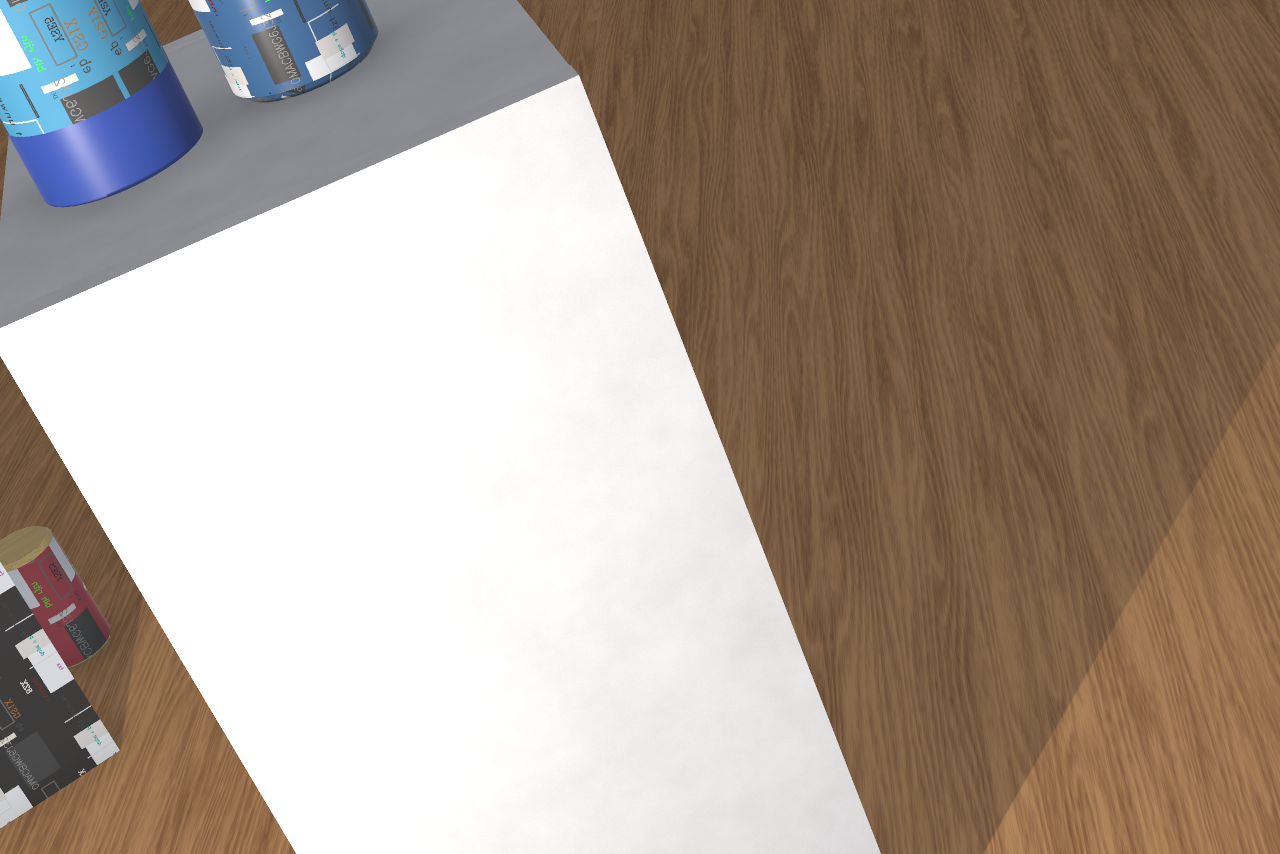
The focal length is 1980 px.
| viewer distance to the spot at (21, 202) | 1.02 m |
| the can at (55, 594) distance from lens | 1.76 m |
| camera range to the spot at (1270, 418) | 1.50 m |
